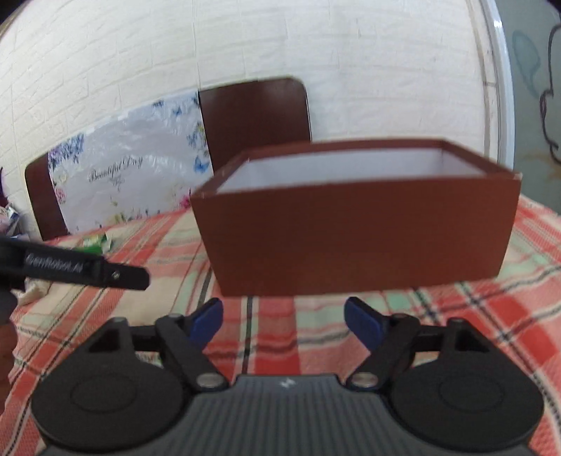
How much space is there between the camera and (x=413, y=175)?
12.23 inches

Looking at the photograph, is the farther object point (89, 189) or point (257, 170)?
point (89, 189)

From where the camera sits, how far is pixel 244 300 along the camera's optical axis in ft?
0.743

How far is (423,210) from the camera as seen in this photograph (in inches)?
6.47

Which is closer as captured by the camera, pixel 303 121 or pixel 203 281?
pixel 203 281

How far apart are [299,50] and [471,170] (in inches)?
15.26

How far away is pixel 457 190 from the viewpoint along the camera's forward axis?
0.153 meters

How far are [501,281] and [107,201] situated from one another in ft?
2.304

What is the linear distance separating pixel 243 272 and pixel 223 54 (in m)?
0.442

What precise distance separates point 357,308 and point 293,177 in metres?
0.248

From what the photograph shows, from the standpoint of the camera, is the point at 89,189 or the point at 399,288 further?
the point at 89,189

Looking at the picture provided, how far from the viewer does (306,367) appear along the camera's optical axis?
0.492 feet

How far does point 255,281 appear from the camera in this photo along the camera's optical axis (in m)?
0.219

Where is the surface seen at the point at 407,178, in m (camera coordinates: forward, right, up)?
(0.154, 0.079, 0.043)

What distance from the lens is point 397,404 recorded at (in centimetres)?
4.5

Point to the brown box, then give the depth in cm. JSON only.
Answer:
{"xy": [354, 224], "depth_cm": 17.7}

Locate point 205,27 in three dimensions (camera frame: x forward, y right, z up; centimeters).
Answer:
(36.7, -16.1, 43.4)

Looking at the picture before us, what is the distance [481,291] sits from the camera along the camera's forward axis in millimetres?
178
